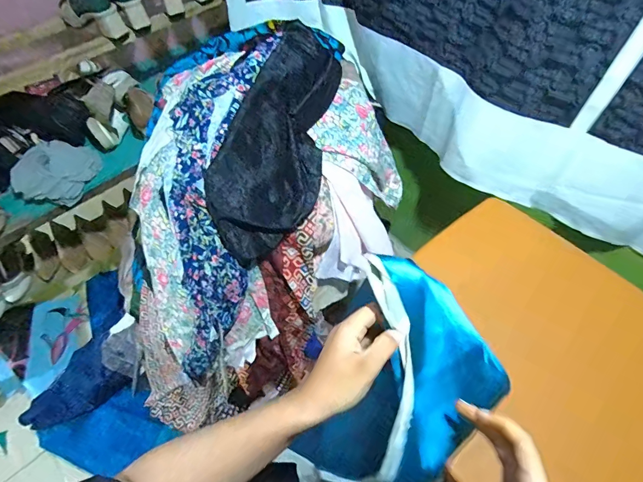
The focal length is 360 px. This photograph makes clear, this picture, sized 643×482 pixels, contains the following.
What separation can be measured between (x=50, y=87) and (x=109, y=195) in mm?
448

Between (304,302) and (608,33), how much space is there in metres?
0.72

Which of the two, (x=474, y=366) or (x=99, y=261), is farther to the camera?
(x=99, y=261)

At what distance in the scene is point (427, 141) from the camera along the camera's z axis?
100.8cm

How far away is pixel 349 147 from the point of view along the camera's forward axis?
2.618 ft

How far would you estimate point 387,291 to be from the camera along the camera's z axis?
0.34 metres

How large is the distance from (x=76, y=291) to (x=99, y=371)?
501 millimetres

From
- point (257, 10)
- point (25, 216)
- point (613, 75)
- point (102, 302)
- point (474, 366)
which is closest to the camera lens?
point (474, 366)

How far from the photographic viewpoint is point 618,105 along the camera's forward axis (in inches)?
24.84

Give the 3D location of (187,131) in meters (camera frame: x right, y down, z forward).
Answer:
(-0.255, -0.208, 0.686)

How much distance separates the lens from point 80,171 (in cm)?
94.5

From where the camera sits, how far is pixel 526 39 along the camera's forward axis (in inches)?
25.04

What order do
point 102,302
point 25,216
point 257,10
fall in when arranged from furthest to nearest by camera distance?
1. point 102,302
2. point 257,10
3. point 25,216

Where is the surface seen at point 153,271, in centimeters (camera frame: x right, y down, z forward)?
(-36.5, 6.6, 78.3)

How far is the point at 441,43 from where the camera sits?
813 millimetres

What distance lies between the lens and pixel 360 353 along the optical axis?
32.3cm

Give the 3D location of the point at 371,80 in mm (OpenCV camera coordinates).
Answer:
(151, -482, 1086)

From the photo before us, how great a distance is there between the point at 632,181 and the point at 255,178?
2.499ft

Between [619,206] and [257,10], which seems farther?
[257,10]

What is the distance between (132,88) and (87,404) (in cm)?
99.0

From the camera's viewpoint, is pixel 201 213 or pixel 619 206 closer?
pixel 201 213

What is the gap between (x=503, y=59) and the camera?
69.3cm

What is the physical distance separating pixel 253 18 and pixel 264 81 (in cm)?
48.4
